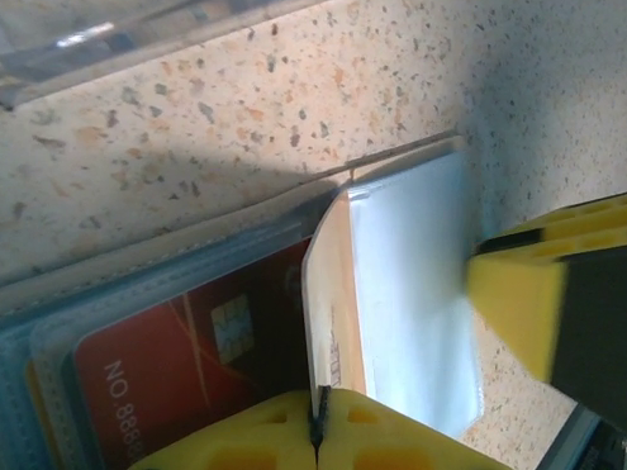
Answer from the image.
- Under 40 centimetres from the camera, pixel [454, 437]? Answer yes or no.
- yes
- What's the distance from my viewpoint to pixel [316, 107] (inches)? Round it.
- Maybe 4 inches.
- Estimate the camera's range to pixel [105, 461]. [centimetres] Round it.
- Around 8 centimetres.
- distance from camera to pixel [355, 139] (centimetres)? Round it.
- Roughly 12 centimetres from the viewpoint.
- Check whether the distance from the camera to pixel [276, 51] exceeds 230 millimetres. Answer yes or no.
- no
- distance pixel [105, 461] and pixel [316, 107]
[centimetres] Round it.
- Somewhere around 8 centimetres.
